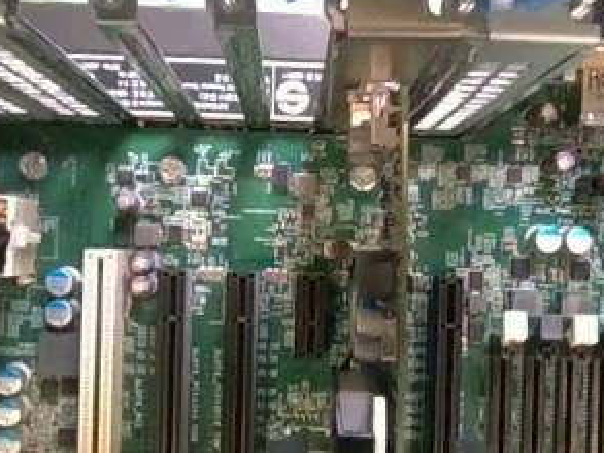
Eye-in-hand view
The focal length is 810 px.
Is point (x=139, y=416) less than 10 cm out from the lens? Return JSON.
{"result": false}
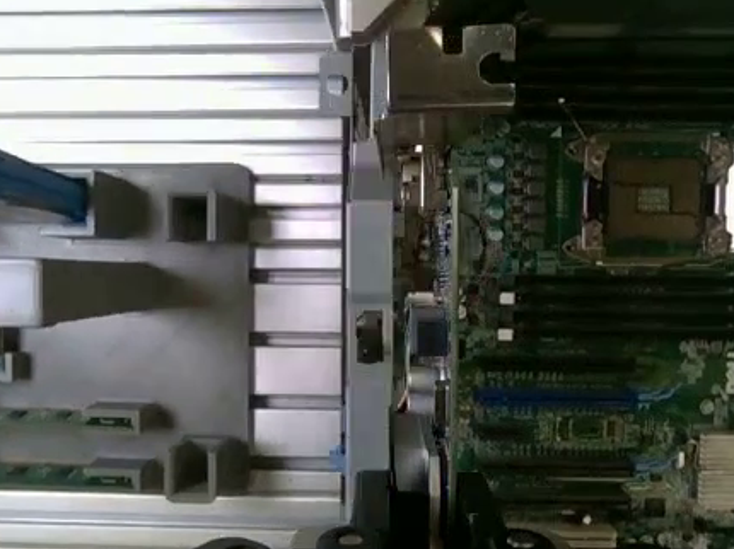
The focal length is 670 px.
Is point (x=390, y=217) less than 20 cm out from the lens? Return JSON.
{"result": false}
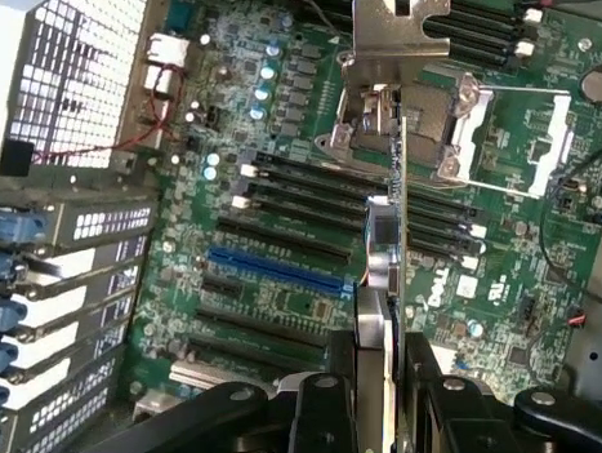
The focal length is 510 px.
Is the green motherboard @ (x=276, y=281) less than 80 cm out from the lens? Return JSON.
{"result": true}
